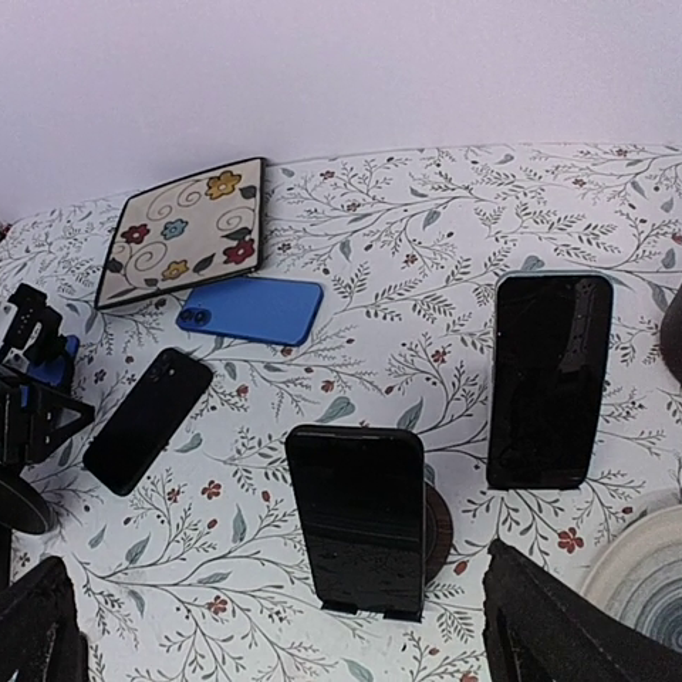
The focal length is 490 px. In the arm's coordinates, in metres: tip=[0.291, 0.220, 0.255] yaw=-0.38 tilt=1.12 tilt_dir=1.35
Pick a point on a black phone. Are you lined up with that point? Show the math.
Black phone: at (358, 479)
Going straight down, the gripper lands at: (395, 625)
Offset right in the image: about 0.000 m
Offset up in the image: about 0.070 m
Image right, in the arm's axes = (cos(yaw), sin(yaw)) = (cos(-0.38), sin(-0.38)) = (0.929, -0.371)
Image up, in the arm's axes = (-sin(yaw), cos(yaw)) = (0.371, 0.929)
Move = offset right * image right + offset up * image up = 0.000 * (0.929, -0.371) + 0.070 * (0.371, 0.929) = (0.026, 0.065) m
New position = tip + move = (0.291, 0.220) + (0.026, 0.065) = (0.317, 0.285) m
Distance to move = sqrt(0.026^2 + 0.065^2) = 0.070 m
Lined up (within 0.02 m)? 0.070 >= 0.02, so no
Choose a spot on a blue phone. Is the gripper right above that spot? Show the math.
Blue phone: at (253, 309)
Going straight down, the gripper lands at: (395, 625)
Offset right in the image: about -0.096 m
Offset up in the image: about 0.295 m
Image right, in the arm's axes = (cos(yaw), sin(yaw)) = (cos(-0.38), sin(-0.38)) = (0.929, -0.371)
Image up, in the arm's axes = (-sin(yaw), cos(yaw)) = (0.371, 0.929)
Move = offset right * image right + offset up * image up = -0.096 * (0.929, -0.371) + 0.295 * (0.371, 0.929) = (0.020, 0.310) m
New position = tip + move = (0.291, 0.220) + (0.020, 0.310) = (0.311, 0.530) m
Distance to move = sqrt(0.020^2 + 0.310^2) = 0.311 m
Lined up (within 0.02 m)? 0.311 >= 0.02, so no
